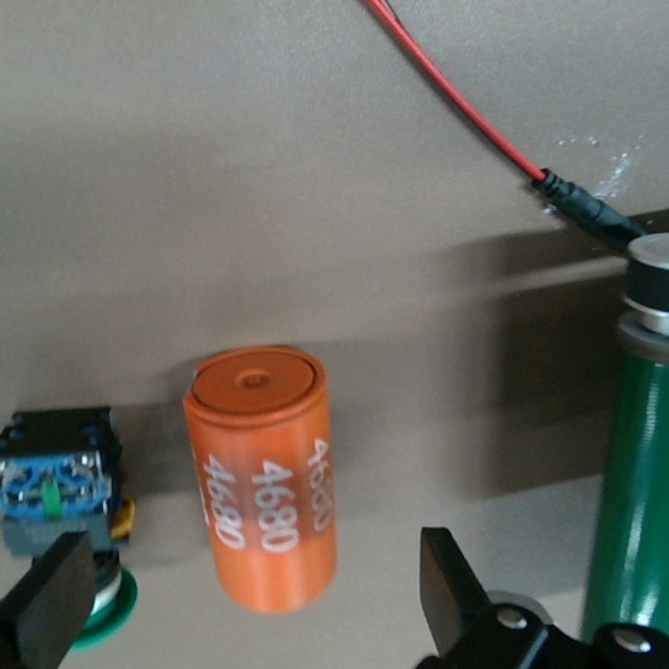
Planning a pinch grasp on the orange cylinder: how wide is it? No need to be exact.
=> 41 millimetres
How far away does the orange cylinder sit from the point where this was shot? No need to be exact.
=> 162 millimetres
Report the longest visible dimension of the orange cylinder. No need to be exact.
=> 88 millimetres
